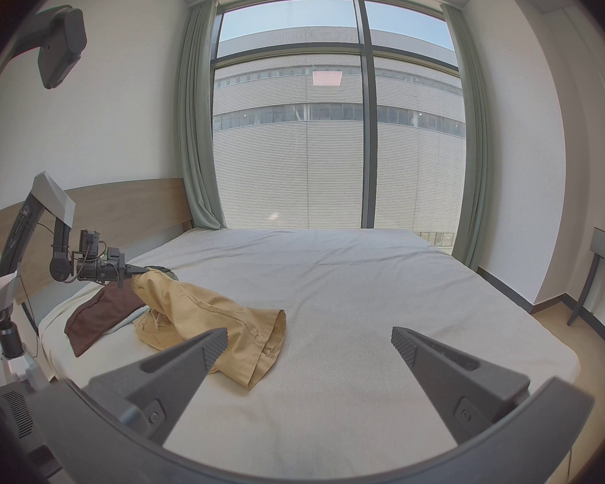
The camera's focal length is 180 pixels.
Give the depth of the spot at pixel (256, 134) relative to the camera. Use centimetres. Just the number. 138.3
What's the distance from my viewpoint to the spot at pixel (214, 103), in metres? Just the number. 1.284
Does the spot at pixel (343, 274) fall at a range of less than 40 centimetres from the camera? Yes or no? no
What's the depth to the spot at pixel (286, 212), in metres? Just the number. 1.587
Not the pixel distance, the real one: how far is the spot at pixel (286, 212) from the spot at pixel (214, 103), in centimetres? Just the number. 125.7
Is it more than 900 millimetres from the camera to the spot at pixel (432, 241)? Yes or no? yes
